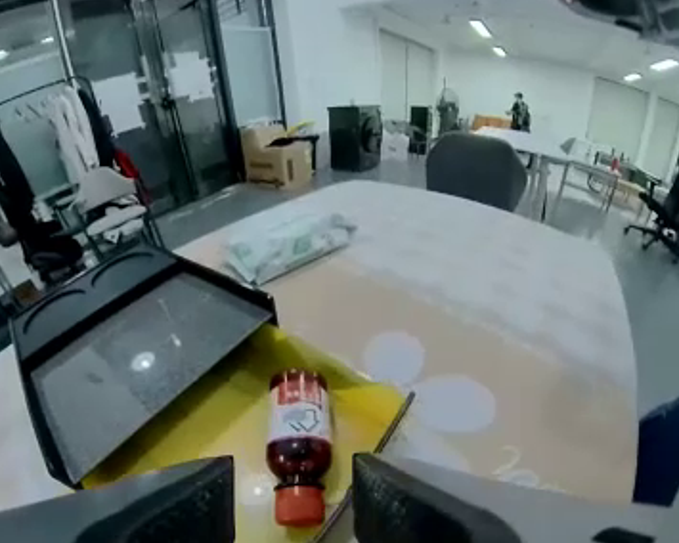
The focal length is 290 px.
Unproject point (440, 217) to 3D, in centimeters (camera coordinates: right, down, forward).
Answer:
(21.5, -11.7, 61.7)

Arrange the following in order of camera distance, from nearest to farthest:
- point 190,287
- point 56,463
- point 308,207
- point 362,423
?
point 56,463, point 362,423, point 190,287, point 308,207

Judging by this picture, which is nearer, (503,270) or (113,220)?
(503,270)

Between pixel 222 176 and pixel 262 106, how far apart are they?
1.197 m

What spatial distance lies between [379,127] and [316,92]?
1072 millimetres

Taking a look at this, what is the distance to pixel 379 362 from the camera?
0.949 feet

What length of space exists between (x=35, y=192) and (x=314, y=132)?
363.4 cm

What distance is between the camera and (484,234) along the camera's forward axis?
0.555 meters

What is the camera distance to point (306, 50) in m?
3.729

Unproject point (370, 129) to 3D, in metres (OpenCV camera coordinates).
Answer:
(0.461, -2.003, 4.001)

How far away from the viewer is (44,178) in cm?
181.7

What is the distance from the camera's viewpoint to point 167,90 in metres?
2.664

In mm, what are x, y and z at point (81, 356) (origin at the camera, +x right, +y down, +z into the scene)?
(-247, 75, 203)

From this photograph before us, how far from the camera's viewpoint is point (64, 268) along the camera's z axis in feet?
6.310

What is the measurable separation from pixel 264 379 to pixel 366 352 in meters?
0.110

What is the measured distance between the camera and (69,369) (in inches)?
7.48

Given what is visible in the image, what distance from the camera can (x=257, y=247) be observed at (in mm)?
410

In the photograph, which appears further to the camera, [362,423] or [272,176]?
[272,176]

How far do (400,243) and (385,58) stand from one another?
6.571m

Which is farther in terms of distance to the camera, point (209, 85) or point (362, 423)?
point (209, 85)

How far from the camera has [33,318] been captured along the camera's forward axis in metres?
0.222

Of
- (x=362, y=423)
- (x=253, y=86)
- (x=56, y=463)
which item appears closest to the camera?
(x=56, y=463)

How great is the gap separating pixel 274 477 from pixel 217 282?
199 mm
